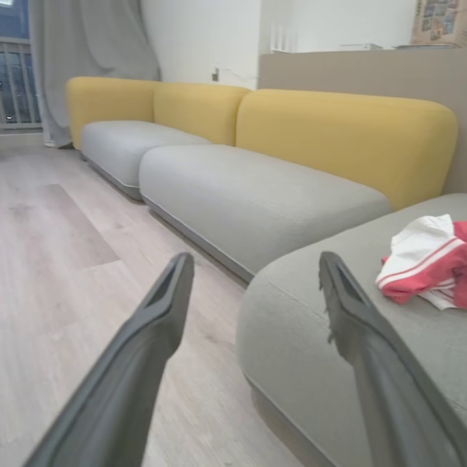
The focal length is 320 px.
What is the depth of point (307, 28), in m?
2.04
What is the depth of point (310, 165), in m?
1.51
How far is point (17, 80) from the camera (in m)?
2.85
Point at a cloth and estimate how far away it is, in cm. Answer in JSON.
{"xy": [435, 263], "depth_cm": 46.7}
